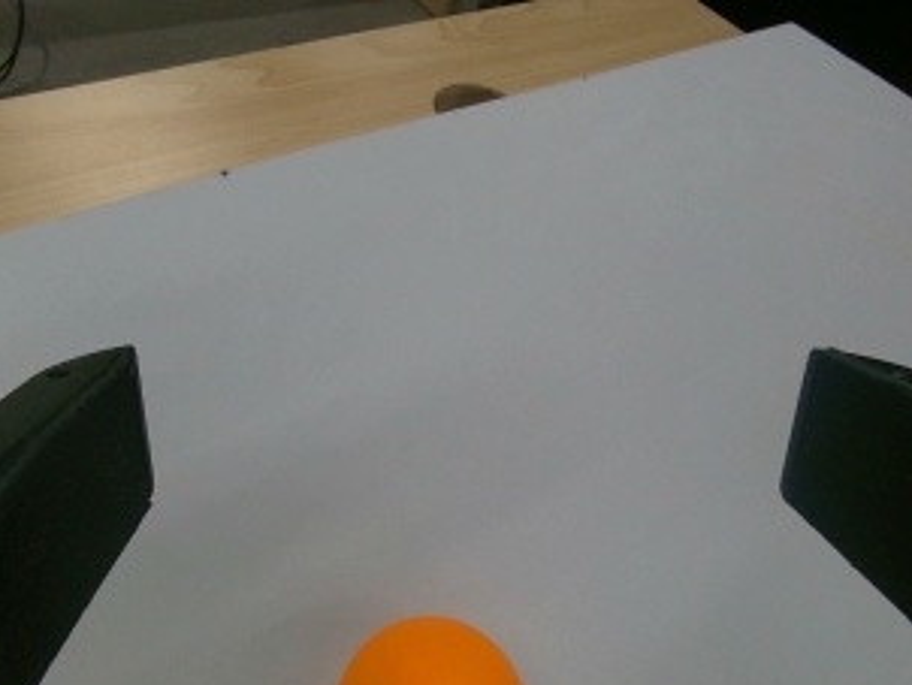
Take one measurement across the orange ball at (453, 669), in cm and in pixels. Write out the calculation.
Real size ~ 3.4 cm
Endpoints: (345, 669), (514, 669)
Size in pixels = 514 - 345 = 169 px
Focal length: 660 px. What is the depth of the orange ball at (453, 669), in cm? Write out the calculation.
Depth = focal length * real size / size in pixels = 660 * 3.4 / 169 = 13.3 cm
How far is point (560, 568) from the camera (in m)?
0.18
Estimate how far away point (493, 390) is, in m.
0.21
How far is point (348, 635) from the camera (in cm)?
16.1
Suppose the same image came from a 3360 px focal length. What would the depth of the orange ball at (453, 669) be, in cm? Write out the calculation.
Depth = focal length * real size / size in pixels = 3360 * 3.4 / 169 = 67.6 cm
